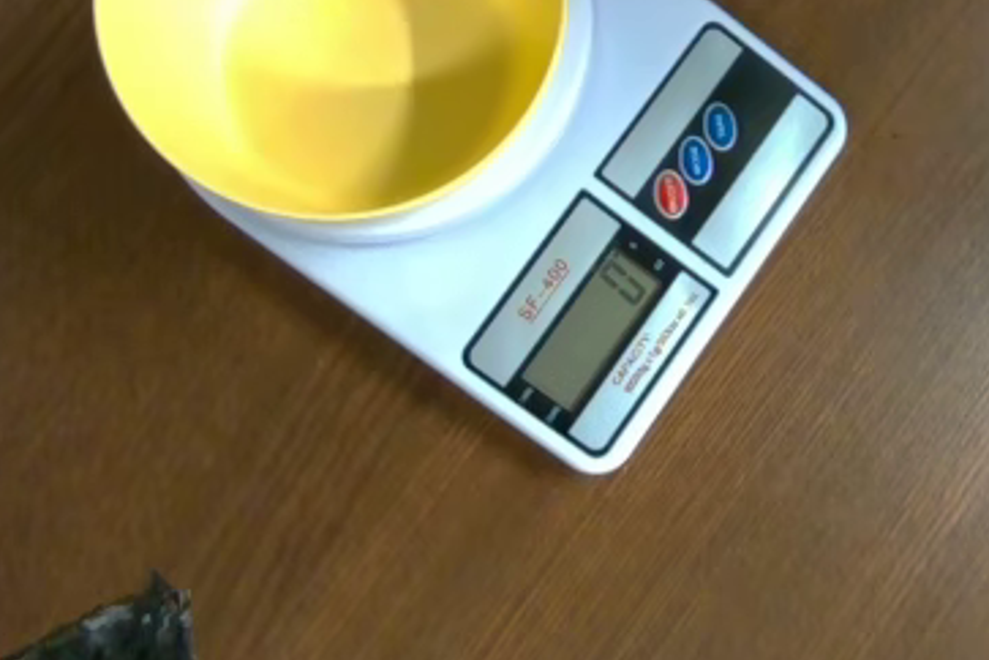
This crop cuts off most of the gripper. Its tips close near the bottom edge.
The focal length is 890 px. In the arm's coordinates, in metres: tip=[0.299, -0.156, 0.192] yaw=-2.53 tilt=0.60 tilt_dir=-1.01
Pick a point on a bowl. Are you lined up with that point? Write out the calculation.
Bowl: at (331, 25)
Going straight down, the gripper lands at: (589, 530)
Offset right in the picture ≈ -0.080 m
Offset up in the picture ≈ 0.153 m
Picture right, in the arm's axes = (cos(yaw), sin(yaw)) = (cos(-2.53), sin(-2.53)) = (-0.819, -0.574)
Picture up, in the arm's axes = (-sin(yaw), cos(yaw)) = (0.574, -0.819)
Move = offset right × picture right + offset up × picture up = -0.080 × (-0.819, -0.574) + 0.153 × (0.574, -0.819) = (0.153, -0.079) m
Goal = tip + move = (0.299, -0.156) + (0.153, -0.079) = (0.452, -0.235) m
Distance to move = √(0.153² + (-0.079)²) = 0.172 m
Lined up (within 0.02 m)? 0.172 ≥ 0.02, so no
